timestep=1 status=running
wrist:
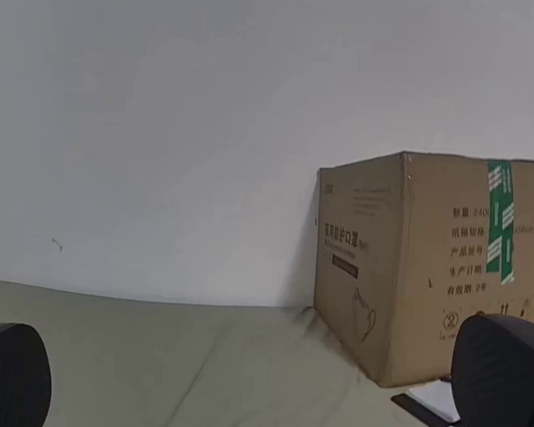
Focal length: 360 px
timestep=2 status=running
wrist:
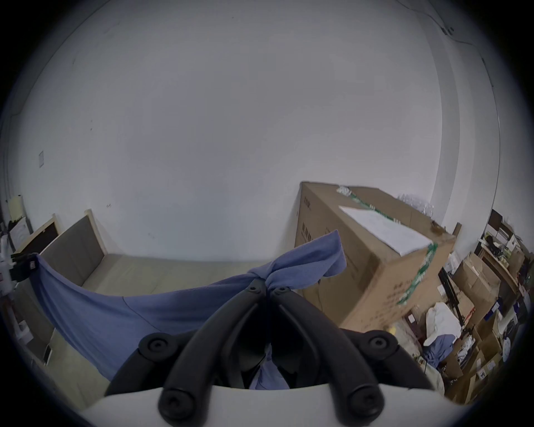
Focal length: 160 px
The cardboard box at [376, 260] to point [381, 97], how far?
approx. 0.96 meters
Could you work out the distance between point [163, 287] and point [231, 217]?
approx. 0.56 meters
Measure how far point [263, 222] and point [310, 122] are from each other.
approx. 0.58 meters
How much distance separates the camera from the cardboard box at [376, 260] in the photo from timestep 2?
approx. 0.28 meters
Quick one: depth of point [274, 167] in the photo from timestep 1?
approx. 1.25 meters
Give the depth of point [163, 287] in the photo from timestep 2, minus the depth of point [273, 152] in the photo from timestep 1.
-0.56 meters
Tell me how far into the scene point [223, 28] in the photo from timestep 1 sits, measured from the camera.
approx. 1.19 meters
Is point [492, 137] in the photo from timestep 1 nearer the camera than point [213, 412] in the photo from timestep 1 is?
no
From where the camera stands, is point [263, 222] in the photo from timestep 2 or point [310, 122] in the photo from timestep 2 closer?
point [310, 122] in the photo from timestep 2
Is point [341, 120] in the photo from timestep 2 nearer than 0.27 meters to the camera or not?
no
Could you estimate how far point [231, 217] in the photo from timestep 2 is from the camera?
approx. 0.85 meters
